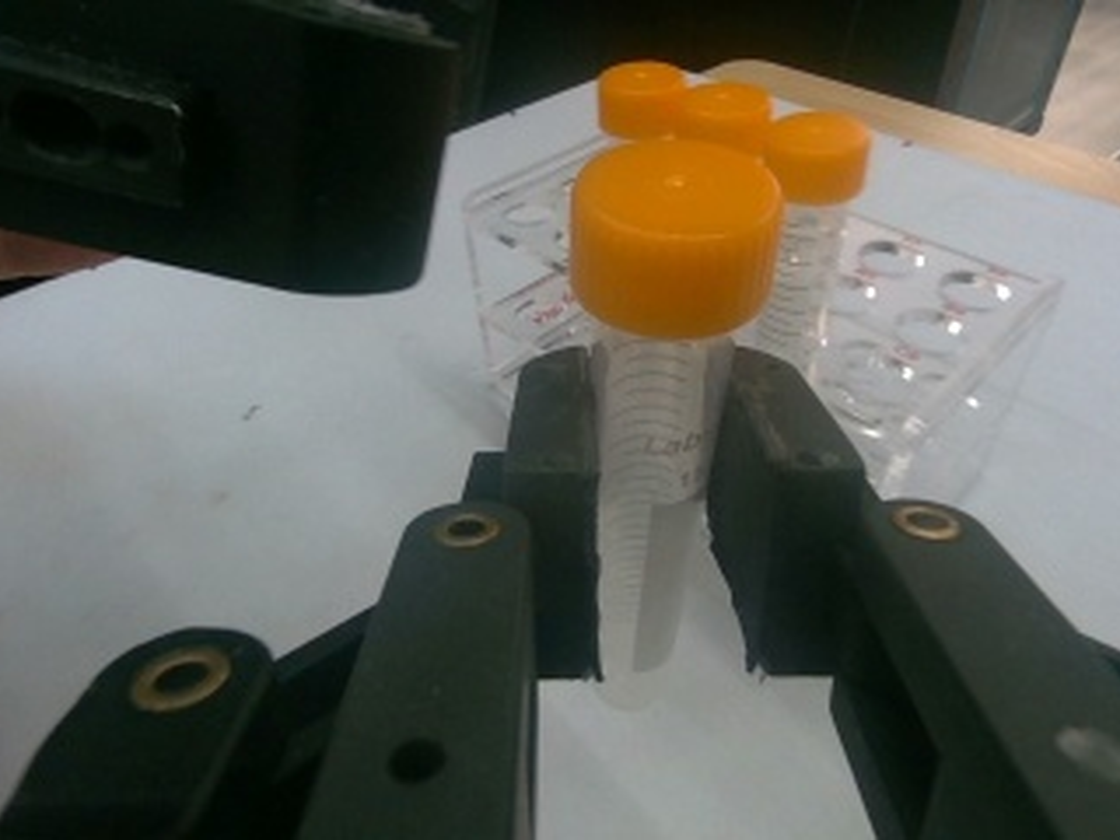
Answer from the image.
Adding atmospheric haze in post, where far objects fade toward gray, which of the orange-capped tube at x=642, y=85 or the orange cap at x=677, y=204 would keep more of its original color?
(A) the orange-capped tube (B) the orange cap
(B)
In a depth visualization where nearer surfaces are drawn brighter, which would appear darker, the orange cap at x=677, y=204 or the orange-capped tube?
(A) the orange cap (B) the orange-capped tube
(B)
